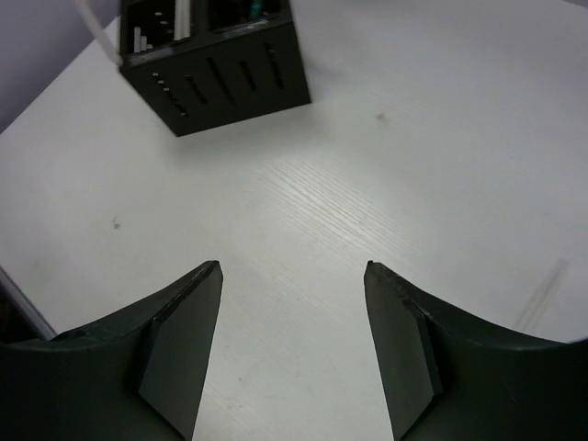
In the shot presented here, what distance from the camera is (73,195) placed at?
0.484 m

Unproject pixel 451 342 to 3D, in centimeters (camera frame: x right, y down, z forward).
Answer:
(3.0, 2.3, 6.7)

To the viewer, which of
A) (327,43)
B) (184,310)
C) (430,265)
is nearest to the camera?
(184,310)

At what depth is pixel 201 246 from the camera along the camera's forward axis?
422 millimetres

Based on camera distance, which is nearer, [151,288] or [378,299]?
[378,299]

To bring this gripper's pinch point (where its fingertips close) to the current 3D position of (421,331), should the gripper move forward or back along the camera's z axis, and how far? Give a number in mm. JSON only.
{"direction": "back", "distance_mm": 68}

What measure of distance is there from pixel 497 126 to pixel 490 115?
0.016m

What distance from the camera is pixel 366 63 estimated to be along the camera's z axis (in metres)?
0.467

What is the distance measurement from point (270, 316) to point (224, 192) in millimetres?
159

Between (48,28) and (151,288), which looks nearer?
(151,288)

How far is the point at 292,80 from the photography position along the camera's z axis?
41.6cm

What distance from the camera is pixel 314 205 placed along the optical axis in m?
0.413

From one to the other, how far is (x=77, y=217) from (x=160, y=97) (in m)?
0.198

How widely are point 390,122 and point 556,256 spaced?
0.223 metres

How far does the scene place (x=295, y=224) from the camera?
0.410 m

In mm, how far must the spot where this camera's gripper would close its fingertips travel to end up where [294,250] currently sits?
251

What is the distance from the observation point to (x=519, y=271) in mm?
349

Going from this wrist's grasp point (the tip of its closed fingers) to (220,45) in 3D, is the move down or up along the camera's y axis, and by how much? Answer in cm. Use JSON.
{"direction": "up", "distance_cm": 19.3}

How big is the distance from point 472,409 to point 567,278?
0.363 meters

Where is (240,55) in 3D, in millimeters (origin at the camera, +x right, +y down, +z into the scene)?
(-52, -168, 371)

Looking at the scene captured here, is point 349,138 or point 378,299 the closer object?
point 378,299

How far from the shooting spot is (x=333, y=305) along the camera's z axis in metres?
0.371

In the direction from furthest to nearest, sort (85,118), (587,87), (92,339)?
(85,118), (587,87), (92,339)

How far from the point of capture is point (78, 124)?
1.732 feet

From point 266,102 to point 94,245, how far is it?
0.280 m

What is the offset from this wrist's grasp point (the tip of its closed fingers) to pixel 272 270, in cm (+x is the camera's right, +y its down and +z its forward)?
(-2.0, 3.6, 24.8)

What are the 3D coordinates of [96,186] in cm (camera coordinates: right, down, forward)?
(-26.0, -4.4, 48.2)
